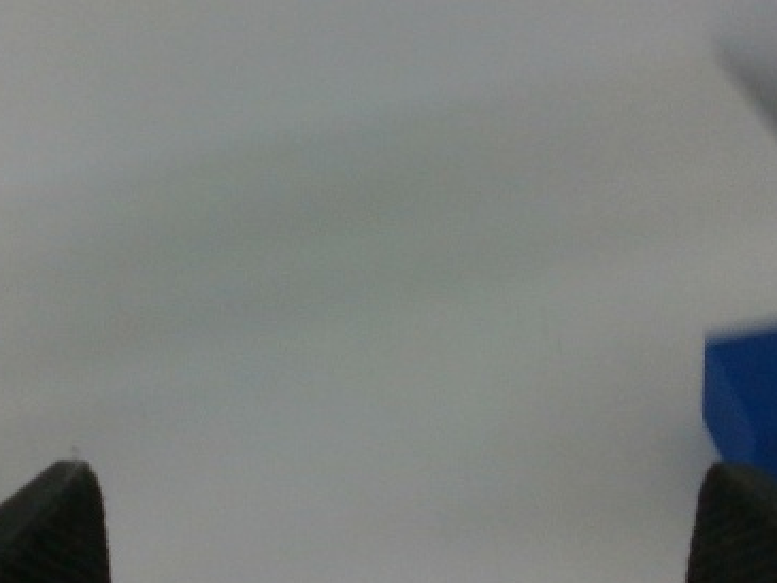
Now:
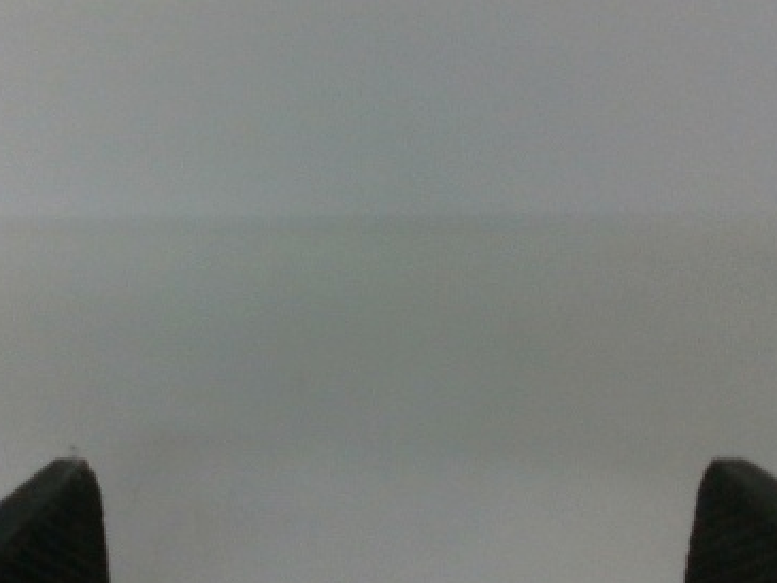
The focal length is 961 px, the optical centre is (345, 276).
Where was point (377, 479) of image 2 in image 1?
[213, 297]
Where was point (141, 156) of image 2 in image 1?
out of view
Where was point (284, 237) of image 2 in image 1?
[90, 111]
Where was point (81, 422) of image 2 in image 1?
out of view
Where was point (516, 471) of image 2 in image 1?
[343, 258]
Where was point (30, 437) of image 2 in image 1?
out of view
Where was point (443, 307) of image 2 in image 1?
[256, 137]
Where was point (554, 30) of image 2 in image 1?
out of view
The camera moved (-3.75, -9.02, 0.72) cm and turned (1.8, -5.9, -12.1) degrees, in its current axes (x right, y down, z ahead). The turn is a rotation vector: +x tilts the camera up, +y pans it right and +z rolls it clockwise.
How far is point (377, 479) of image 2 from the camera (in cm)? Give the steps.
Same point in image 1: (213, 297)
Lens distortion: small
Corrected for the turn = (213, 297) rotated by (-1.8, 5.9, 12.1) degrees = (307, 309)
Shift in y = 309 − 479 = -170 px
Pixels from centre = 309 − 276 = 33 px
Depth = (focal length × move down − pixels from centre × move ahead) ÷ shift = (961 × (-9.02) − 33 × 0.72) ÷ (-170) = (-8668.22 − 23.76) ÷ (-170) = -8691.98 ÷ (-170) = 51.1 cm
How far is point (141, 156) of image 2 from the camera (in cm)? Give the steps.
Same point in image 1: out of view, so can't triangulate
Estimated depth ≈ 65.3 cm
